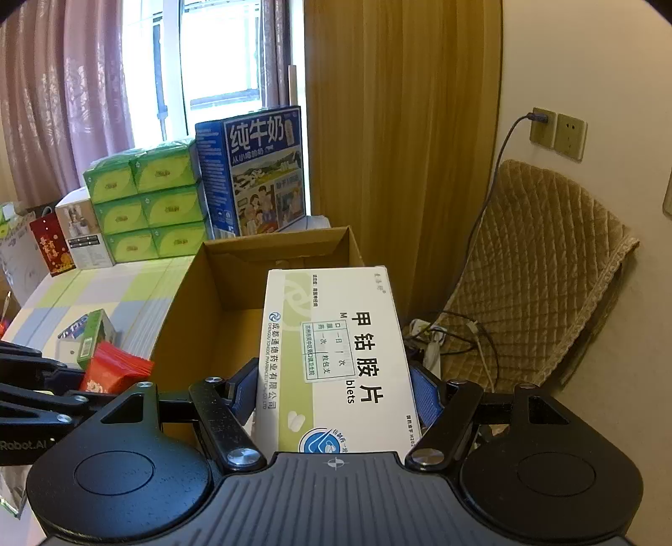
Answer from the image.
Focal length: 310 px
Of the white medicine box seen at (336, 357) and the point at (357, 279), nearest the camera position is the white medicine box seen at (336, 357).
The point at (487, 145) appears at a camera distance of 701 millimeters.
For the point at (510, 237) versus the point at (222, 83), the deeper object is the point at (222, 83).
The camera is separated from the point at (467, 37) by 521 millimeters.
